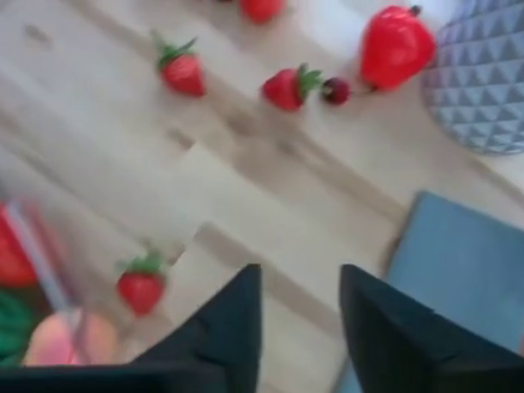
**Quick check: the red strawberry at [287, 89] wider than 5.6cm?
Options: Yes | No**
No

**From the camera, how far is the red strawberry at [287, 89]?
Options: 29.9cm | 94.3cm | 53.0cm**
29.9cm

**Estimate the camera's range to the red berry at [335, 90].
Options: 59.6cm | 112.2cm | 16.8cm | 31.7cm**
31.7cm

